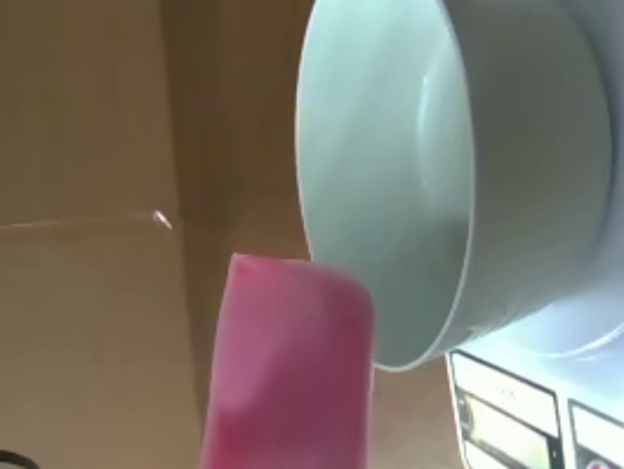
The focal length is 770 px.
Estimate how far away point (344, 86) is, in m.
0.27
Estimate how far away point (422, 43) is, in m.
0.25
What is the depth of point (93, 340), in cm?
100.7
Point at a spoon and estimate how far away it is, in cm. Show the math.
Pixel: (288, 394)
Edge pixels: (211, 404), (365, 429)
Apparent size = sqrt((365 - 211)^2 + (429 - 404)^2) = 156 px
True size ≈ 2.3 cm
Distance = focal length * true size / apparent size = 770 * 2.3 / 156 = 11.4 cm
